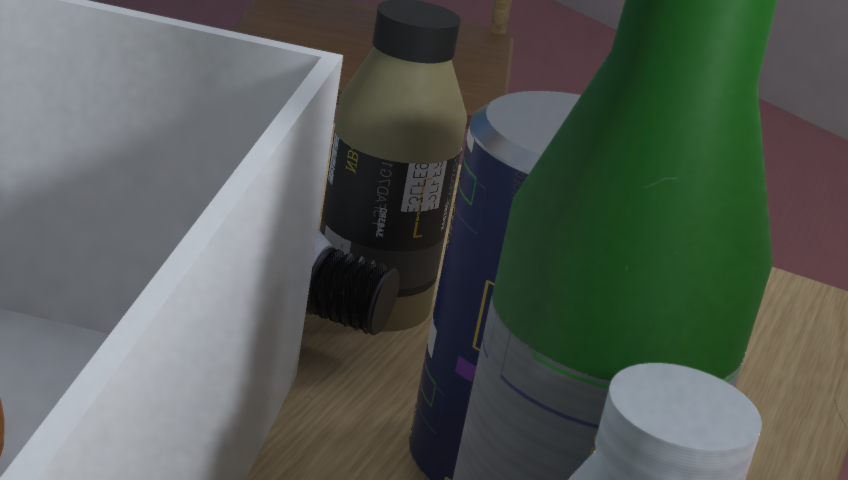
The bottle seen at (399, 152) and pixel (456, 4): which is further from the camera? Pixel (456, 4)
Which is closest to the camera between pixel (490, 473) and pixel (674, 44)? Pixel (674, 44)
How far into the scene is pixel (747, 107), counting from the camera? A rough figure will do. 0.30 m
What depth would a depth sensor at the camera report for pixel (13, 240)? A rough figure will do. 0.49 m
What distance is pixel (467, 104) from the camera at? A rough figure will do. 2.08 m
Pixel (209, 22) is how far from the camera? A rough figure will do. 3.61 m
